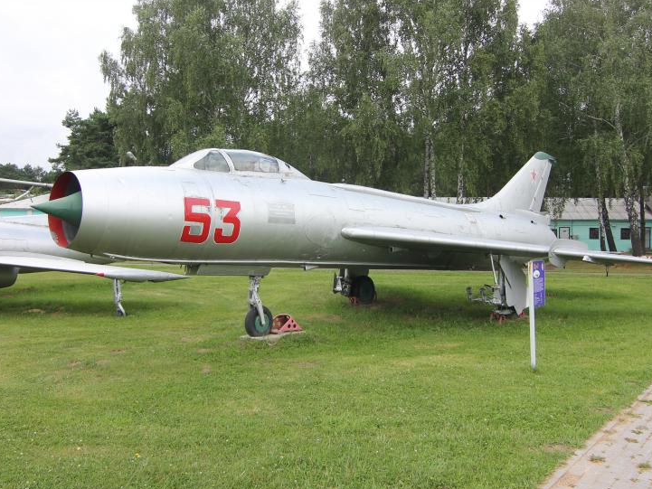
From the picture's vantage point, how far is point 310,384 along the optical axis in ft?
21.4

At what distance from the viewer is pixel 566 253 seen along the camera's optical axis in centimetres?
1088

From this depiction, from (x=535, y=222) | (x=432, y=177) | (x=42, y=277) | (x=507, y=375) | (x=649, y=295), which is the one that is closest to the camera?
(x=507, y=375)

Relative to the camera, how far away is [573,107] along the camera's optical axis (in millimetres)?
26460

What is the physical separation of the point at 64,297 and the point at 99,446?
39.4 ft

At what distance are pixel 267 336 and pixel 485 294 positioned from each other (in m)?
5.08

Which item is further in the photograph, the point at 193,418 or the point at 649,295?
the point at 649,295

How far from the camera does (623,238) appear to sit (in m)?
41.9

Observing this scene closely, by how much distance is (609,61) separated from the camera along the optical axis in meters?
24.8

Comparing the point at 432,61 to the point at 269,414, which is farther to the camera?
the point at 432,61

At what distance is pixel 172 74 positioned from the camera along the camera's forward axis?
27.6m

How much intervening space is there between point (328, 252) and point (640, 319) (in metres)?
7.32

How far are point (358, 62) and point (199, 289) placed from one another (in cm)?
1347

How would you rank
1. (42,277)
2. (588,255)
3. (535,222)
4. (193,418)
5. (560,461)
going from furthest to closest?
(42,277), (535,222), (588,255), (193,418), (560,461)

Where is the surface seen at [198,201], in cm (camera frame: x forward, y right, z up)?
(730, -167, 57)

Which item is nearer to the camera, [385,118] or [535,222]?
[535,222]

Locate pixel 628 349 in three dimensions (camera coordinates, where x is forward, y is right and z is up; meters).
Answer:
(8.69, 4.68, -1.62)

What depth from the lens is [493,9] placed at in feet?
80.8

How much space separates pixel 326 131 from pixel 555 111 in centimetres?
1119

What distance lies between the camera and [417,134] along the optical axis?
954 inches

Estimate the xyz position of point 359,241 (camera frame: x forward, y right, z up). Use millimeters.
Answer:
(9352, 558, 49)

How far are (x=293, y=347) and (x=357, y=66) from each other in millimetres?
19276

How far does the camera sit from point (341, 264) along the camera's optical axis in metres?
9.51
